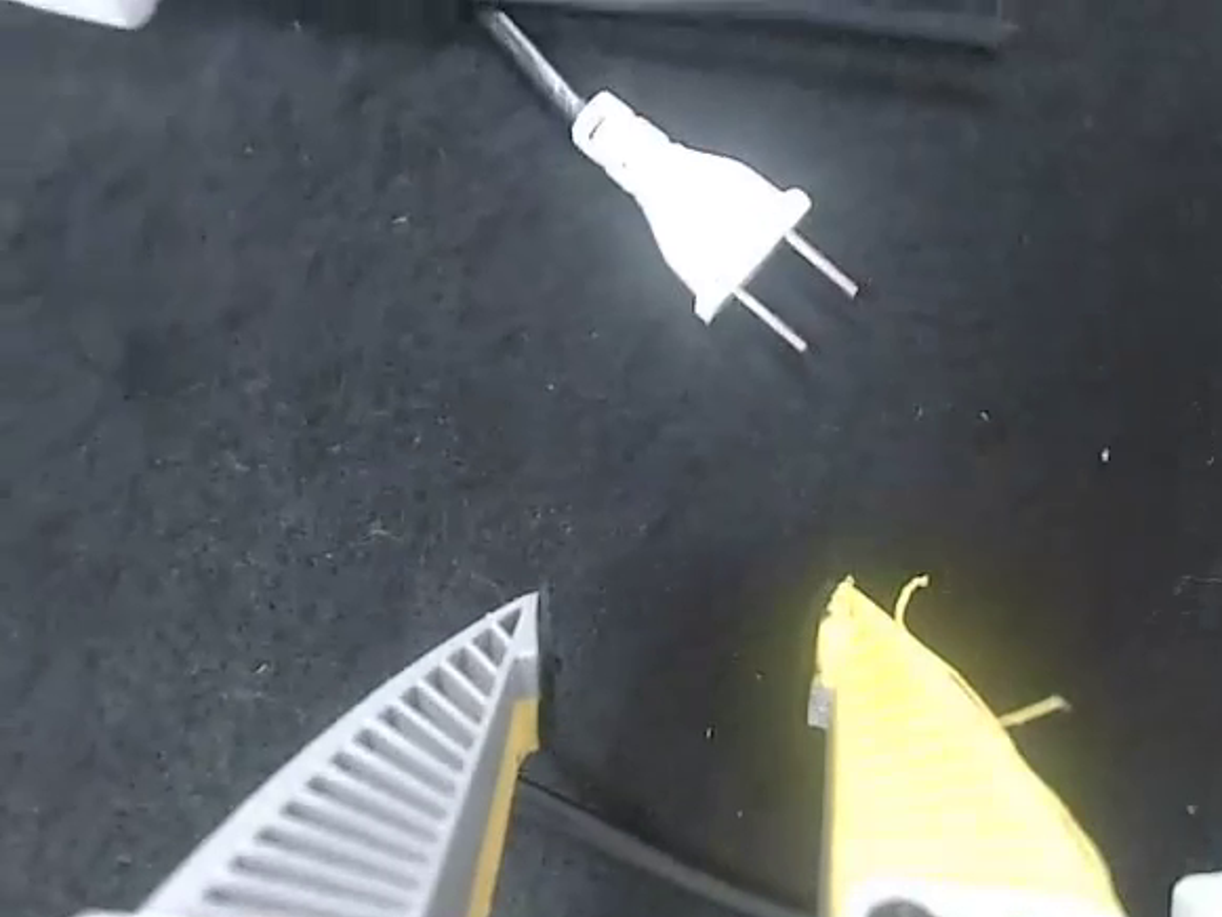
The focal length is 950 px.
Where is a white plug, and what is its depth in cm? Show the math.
Pixel: (718, 217)
Edge pixels: (660, 252), (763, 178)
Span in pixels = √((763 − 660)² + (252 − 178)²) = 127 px
Real span ≈ 2.3 cm
Depth = focal length × real span ÷ span in pixels = 950 × 2.3 ÷ 127 = 17.2 cm
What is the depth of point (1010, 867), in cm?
8.1
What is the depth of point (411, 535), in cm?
16.4
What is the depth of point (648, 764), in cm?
16.0
